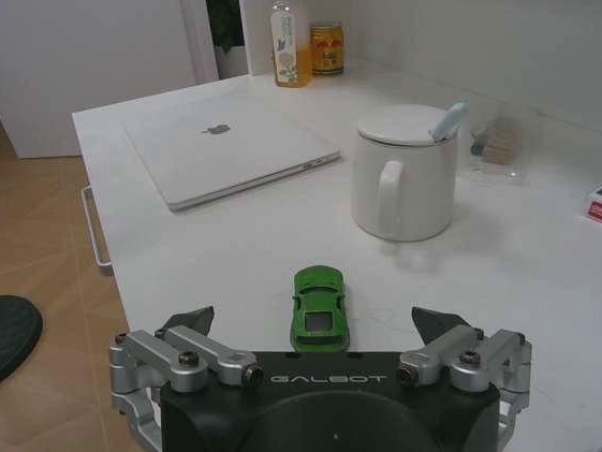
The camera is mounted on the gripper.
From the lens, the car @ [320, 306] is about 284 millimetres away.
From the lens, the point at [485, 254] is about 353 millimetres away.
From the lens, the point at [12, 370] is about 1204 millimetres away.
